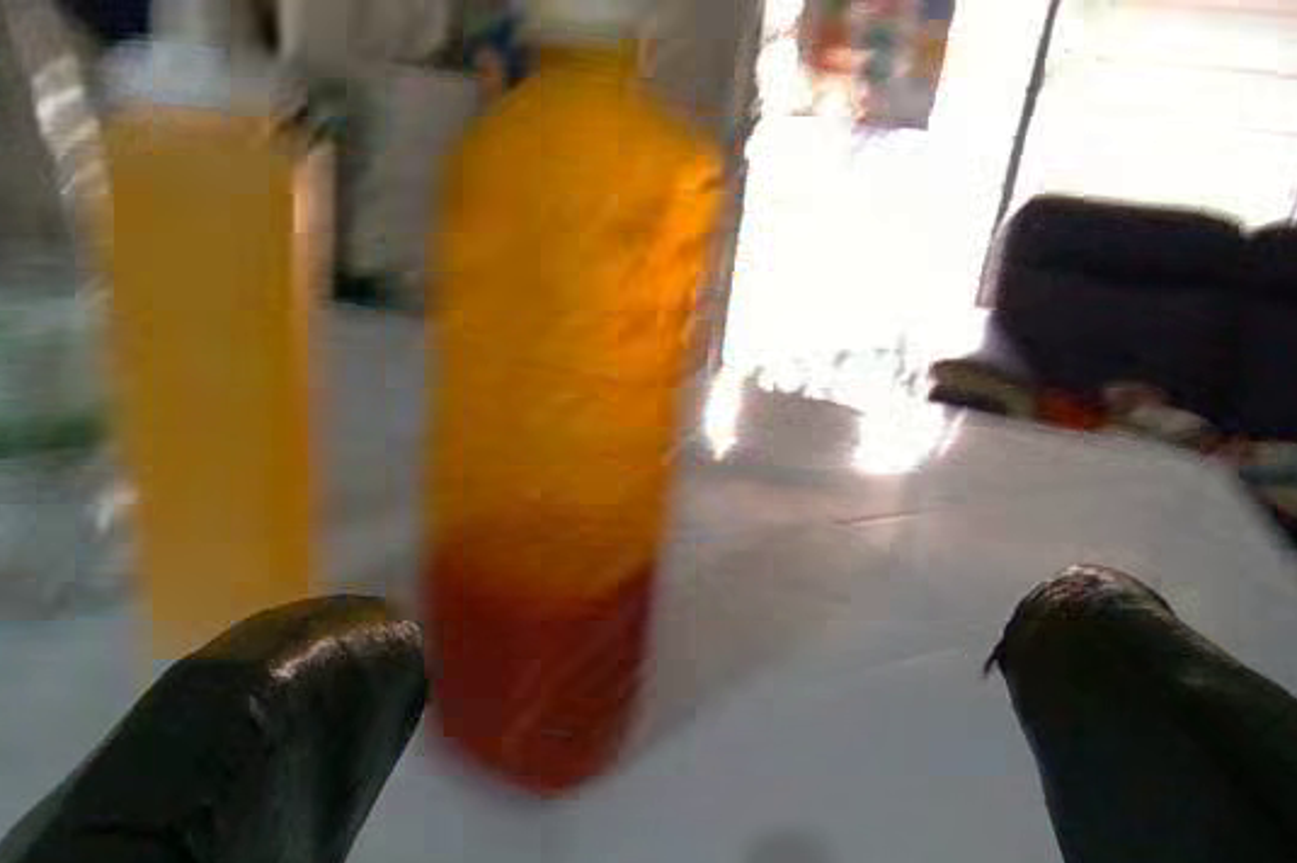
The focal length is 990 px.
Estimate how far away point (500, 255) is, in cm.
19.7
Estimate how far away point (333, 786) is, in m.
0.083
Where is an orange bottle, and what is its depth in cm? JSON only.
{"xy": [583, 195], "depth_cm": 18.9}
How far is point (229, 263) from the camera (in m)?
0.211
